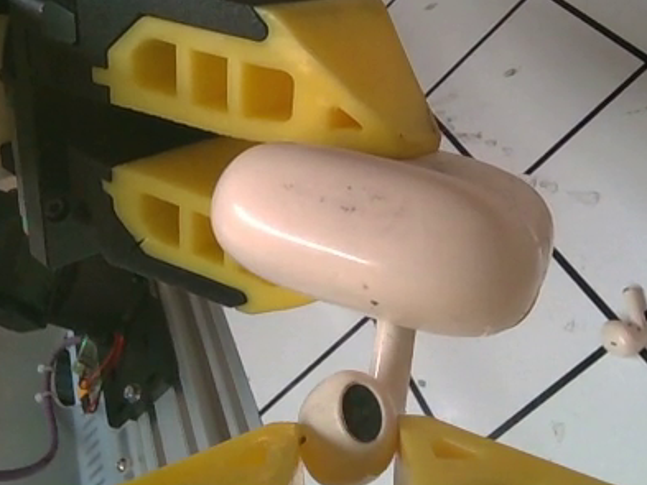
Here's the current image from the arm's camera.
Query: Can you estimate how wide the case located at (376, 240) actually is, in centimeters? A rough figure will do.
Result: 2 cm
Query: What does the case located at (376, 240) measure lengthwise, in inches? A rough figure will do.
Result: 2 in
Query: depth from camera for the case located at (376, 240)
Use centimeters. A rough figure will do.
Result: 9 cm
